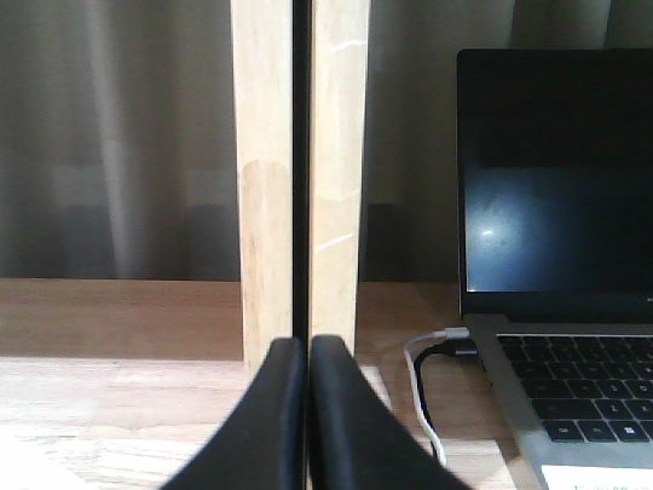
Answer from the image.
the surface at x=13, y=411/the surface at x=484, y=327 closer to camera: The surface at x=13, y=411.
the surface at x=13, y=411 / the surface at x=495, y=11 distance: 19.2 in.
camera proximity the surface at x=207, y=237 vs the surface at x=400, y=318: The surface at x=400, y=318.
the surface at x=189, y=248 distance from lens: 23.9 in.
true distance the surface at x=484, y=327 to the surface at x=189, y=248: 12.0 in.
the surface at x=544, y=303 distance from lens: 18.7 in.
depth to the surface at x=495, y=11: 20.7 in.
